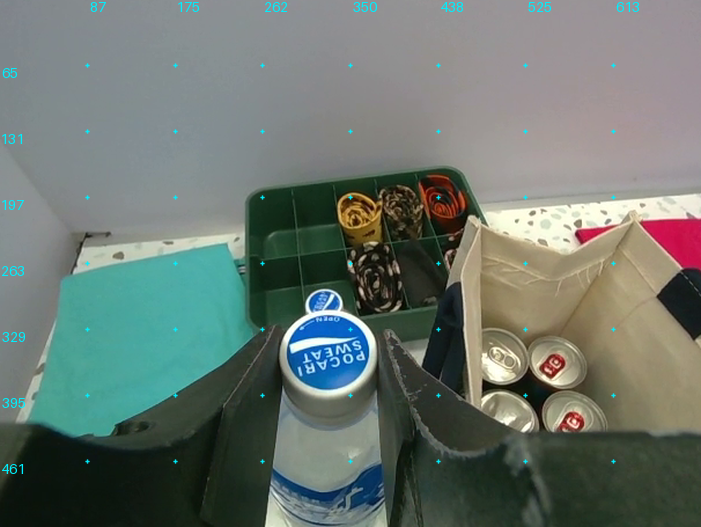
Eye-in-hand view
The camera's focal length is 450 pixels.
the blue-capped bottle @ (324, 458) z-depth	14.9 centimetres
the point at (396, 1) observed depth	48.6 centimetres
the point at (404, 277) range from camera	55.8 centimetres
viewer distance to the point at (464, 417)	7.8 centimetres
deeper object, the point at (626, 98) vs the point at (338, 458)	the point at (626, 98)
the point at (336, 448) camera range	14.8 centimetres
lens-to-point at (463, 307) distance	29.2 centimetres
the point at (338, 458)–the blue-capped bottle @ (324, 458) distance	0.5 centimetres
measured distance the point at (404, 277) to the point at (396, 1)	31.0 centimetres
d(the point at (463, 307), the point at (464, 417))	22.0 centimetres
